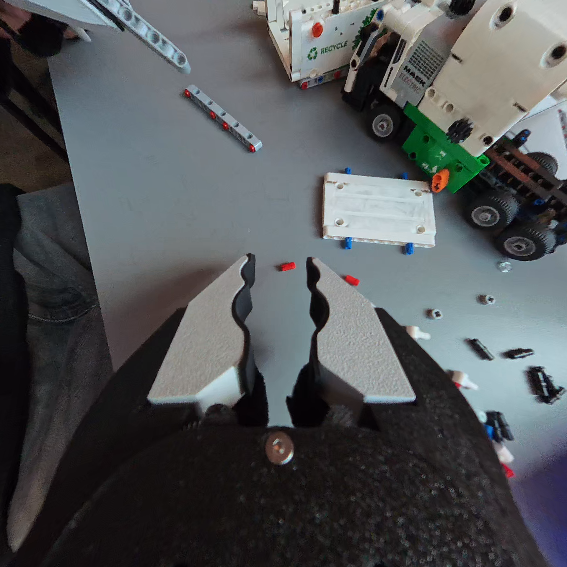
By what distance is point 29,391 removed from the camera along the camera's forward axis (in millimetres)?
237

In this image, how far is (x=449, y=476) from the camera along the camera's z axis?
49mm

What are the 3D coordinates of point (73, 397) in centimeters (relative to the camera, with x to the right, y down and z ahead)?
(-22.5, 12.2, 25.5)

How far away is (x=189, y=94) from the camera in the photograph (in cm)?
20.9

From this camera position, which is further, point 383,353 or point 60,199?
point 60,199

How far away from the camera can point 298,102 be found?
0.22 m

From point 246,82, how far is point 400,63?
0.14 metres

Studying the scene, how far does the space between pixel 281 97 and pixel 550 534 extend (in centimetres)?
37.1

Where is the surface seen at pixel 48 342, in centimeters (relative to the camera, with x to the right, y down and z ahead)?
(-25.8, 6.5, 26.1)

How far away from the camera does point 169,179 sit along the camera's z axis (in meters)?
0.19

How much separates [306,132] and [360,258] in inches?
4.92

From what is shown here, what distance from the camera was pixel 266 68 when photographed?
0.23 m

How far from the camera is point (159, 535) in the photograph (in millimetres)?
39

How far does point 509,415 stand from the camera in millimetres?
160

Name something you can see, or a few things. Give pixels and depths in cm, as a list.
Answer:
- loose red pin [288, 266]: 17.4 cm
- beam [153, 37]: 13.3 cm

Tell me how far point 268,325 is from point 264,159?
14.0 centimetres

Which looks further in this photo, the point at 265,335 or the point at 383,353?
the point at 265,335

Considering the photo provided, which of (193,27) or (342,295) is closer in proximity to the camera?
(342,295)
